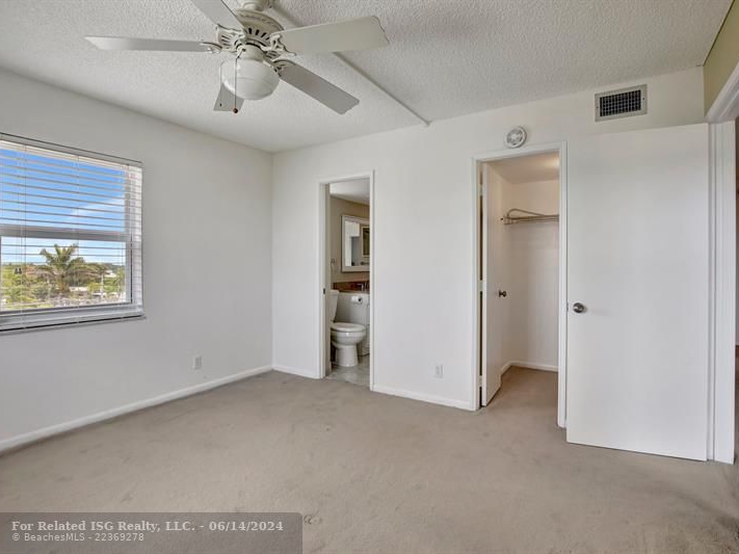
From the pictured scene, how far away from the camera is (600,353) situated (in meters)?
2.55

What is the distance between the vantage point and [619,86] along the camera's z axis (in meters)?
2.66

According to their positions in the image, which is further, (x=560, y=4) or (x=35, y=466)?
(x=35, y=466)

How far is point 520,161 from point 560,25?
1.59 meters

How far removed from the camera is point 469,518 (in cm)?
183

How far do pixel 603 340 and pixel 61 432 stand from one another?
3738 millimetres

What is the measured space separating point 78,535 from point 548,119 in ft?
12.0

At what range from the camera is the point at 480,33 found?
2095 millimetres

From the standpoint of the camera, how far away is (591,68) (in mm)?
2449

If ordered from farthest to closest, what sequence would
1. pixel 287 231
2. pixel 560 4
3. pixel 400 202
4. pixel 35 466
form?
pixel 287 231 > pixel 400 202 > pixel 35 466 > pixel 560 4

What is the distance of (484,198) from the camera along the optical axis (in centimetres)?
325

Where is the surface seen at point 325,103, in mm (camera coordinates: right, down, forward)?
(-241, -961, 2172)

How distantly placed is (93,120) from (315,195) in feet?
6.32

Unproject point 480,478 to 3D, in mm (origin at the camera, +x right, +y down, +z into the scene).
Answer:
(615, 1115, 2169)

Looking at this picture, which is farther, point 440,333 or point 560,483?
point 440,333

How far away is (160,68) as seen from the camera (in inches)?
96.7

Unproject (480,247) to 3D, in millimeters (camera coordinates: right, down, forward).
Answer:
(926, -243, 3266)

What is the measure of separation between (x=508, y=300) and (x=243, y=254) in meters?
3.01

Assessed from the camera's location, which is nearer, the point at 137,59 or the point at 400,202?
the point at 137,59

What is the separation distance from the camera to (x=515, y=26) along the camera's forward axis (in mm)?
2028

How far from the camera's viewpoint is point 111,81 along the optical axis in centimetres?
264

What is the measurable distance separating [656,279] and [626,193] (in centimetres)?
56

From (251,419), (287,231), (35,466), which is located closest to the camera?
(35,466)
